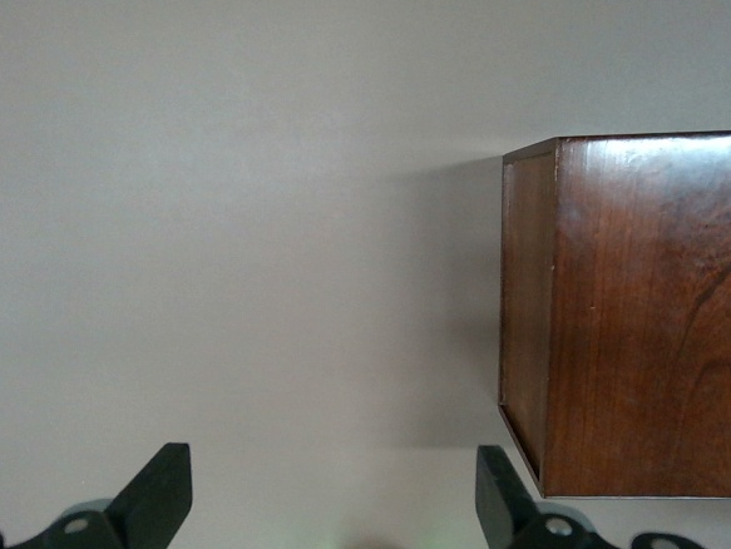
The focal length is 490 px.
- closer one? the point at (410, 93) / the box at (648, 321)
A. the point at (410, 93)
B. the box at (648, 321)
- B.
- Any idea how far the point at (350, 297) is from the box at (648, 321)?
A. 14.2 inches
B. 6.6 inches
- A.
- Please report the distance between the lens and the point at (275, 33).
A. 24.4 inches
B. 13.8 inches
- A.
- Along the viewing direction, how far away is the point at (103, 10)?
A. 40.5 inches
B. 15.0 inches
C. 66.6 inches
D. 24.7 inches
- D.
